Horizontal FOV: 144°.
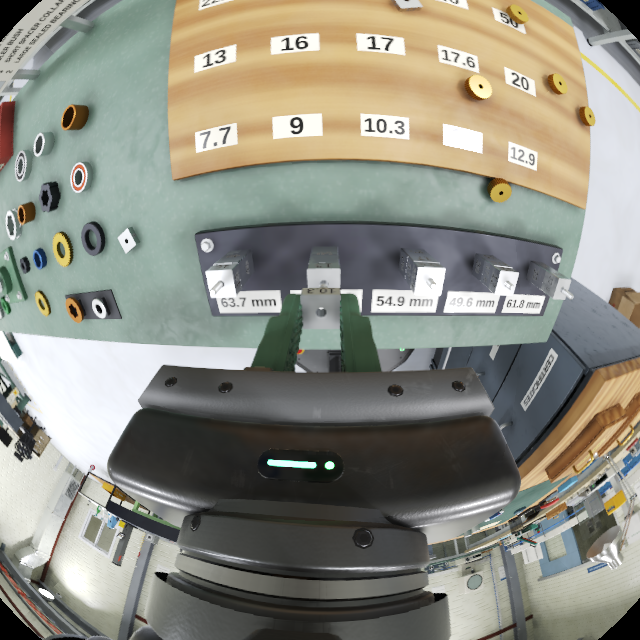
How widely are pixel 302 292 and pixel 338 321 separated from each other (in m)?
0.029

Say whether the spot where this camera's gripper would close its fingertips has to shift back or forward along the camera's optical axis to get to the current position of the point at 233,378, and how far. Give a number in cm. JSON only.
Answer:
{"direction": "back", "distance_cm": 8.8}

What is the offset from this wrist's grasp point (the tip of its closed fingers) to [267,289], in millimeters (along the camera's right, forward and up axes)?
(-56, 98, 24)

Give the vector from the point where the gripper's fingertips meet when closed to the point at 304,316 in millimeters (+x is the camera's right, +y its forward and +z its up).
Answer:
(-11, -5, -6)

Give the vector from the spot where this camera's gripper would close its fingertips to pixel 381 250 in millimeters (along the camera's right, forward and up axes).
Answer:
(58, 71, 58)

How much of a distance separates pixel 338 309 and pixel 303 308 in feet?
0.070

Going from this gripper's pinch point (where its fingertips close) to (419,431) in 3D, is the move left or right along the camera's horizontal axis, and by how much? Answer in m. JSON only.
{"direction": "right", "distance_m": 0.024}

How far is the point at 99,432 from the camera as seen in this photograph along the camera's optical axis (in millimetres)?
2217

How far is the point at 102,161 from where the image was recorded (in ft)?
0.624

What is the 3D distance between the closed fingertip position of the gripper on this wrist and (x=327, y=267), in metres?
0.036

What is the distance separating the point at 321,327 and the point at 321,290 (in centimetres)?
2.4

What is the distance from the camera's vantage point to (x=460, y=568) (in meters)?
2.997

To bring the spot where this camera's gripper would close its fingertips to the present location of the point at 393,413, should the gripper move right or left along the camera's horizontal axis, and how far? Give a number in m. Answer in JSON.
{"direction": "right", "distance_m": 0.018}

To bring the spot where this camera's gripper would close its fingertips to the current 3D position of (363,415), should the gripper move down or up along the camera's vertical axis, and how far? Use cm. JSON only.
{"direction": "down", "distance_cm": 3.3}

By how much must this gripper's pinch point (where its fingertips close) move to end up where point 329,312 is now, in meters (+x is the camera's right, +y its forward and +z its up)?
(0.005, -0.007, -0.004)

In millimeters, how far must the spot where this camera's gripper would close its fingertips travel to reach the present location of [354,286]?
101

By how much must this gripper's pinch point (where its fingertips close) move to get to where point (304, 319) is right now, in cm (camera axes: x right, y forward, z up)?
(-1.1, -0.4, -0.8)

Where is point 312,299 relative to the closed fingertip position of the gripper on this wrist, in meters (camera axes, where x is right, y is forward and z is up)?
(-0.005, -0.011, 0.004)

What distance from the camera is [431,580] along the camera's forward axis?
3.030 meters

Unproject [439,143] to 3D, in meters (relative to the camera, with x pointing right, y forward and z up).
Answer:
(0.110, 0.178, 0.163)
